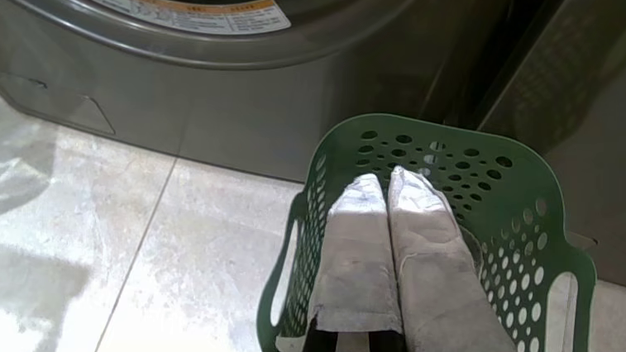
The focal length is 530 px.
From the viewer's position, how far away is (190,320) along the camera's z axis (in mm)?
803

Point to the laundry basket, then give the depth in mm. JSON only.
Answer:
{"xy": [513, 192], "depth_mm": 647}

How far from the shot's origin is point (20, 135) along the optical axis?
914mm

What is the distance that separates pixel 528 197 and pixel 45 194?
0.731 metres

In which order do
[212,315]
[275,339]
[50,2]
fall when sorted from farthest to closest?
[212,315]
[50,2]
[275,339]

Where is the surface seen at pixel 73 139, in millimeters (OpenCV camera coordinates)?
(-400, -61, 916)

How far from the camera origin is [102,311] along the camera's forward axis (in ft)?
2.631

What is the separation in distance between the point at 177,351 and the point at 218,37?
458 mm

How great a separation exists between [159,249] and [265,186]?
19.7cm

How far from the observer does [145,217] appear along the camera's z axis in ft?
2.844

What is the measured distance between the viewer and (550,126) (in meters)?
0.560

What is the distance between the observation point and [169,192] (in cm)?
88.6

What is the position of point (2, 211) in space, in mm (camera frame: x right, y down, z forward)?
(-488, 58, 859)

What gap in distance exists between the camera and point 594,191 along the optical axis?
0.620 metres

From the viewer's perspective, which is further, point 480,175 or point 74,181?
point 74,181

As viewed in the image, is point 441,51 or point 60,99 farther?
point 60,99

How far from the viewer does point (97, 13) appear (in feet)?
2.067

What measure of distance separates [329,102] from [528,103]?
23.4 centimetres
